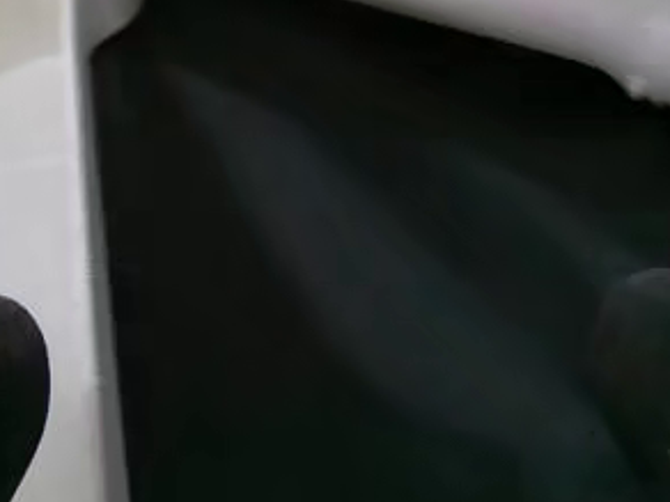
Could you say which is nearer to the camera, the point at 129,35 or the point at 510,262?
the point at 510,262

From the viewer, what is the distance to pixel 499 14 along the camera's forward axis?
237mm

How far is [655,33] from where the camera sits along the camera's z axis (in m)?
0.226

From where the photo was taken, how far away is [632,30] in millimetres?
227

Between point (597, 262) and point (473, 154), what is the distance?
0.043 meters

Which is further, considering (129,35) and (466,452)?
(129,35)

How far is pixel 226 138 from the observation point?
0.808 feet

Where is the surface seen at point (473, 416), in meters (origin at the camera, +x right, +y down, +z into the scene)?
(0.027, 0.033, 0.186)

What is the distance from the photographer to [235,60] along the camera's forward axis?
270 mm

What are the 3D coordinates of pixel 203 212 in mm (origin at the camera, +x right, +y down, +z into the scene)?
(-33, -10, 226)

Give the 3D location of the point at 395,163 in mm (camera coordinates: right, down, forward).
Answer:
(15, -22, 238)

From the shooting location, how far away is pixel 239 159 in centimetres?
24.0

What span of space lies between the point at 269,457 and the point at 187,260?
5.7 cm

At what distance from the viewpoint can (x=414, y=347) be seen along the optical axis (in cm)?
19.8

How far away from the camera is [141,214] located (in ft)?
0.743

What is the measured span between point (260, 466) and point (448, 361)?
0.046 m

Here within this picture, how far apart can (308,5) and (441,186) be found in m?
0.089

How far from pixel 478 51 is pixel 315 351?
11.5 cm

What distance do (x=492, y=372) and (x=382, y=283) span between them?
0.106 ft

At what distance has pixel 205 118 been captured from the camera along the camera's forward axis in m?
0.253
